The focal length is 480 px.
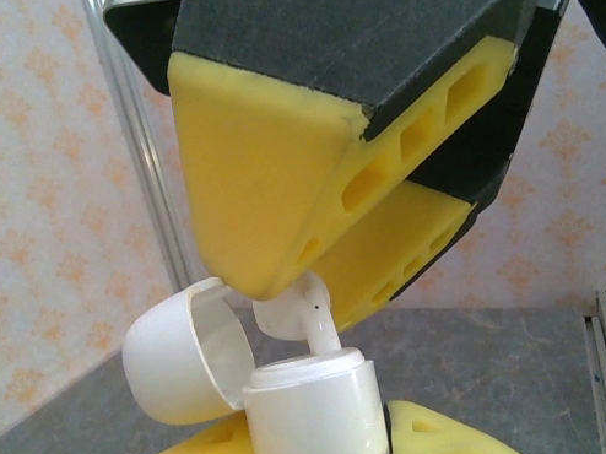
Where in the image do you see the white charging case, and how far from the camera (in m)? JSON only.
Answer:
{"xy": [319, 437], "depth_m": 0.064}

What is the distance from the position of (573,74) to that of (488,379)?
1.307ft

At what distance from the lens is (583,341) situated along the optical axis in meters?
0.560

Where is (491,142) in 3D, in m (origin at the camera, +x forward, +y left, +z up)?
(0.141, -0.055, 0.025)

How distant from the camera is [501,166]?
14.0 cm

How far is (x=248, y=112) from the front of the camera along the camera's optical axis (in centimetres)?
7.0

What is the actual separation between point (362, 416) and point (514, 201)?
0.685 meters

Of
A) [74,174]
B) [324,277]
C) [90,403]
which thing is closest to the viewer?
[324,277]

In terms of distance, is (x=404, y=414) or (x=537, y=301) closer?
(x=404, y=414)

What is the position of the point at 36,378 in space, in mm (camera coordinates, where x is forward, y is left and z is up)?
(704, 391, -222)

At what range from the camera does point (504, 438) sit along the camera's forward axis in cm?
43.9

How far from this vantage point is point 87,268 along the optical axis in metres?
0.806

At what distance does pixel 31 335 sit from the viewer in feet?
2.316

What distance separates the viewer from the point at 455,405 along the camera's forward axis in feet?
1.642

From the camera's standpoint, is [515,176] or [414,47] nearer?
[414,47]

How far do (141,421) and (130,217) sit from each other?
16.21 inches

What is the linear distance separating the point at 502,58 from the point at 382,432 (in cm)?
6.1

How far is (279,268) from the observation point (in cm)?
7.7

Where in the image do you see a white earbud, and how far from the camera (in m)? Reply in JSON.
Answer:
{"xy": [299, 319], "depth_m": 0.084}
